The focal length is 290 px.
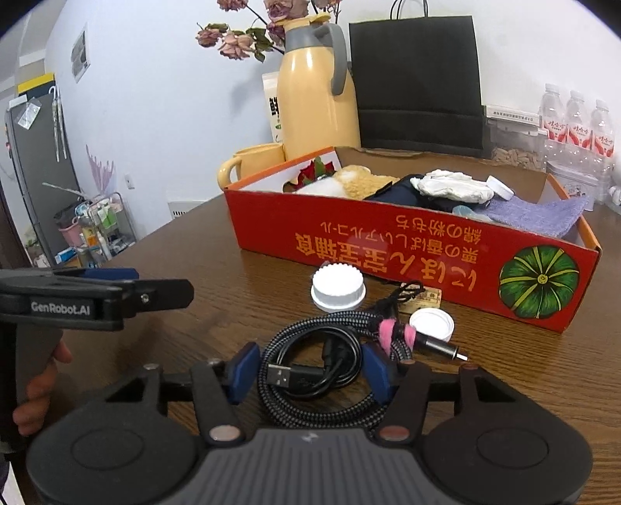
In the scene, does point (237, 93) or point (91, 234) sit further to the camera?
point (91, 234)

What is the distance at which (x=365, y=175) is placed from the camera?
314 millimetres

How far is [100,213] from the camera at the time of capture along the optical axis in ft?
4.256

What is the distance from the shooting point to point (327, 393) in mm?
141

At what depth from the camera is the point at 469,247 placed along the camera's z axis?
0.167 meters

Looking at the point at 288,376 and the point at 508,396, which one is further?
the point at 288,376

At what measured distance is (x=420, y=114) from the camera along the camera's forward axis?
45.1cm

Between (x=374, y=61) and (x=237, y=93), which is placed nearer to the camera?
(x=374, y=61)

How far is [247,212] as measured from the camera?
272mm

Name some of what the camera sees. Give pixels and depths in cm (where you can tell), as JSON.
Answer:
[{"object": "large white ribbed cap", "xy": [337, 288], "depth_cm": 20.7}, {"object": "small wooden tag", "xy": [425, 297], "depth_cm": 19.3}, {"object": "small white cap", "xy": [431, 325], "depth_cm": 17.3}, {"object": "coiled black braided USB cable", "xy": [329, 323]}, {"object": "pink tie", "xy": [386, 333]}, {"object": "red cardboard box", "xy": [388, 240], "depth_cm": 20.2}]

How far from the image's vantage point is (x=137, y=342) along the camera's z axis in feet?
0.680

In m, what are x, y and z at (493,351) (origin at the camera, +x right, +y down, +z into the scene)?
(0.118, 0.046, 0.157)

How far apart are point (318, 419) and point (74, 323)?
119mm

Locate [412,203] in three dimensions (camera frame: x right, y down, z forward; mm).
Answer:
(91, -69, 245)

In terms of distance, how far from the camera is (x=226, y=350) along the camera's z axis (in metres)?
0.191

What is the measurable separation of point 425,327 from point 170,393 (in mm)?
149

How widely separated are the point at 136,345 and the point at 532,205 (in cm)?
37.8

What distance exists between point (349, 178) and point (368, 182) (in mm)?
25
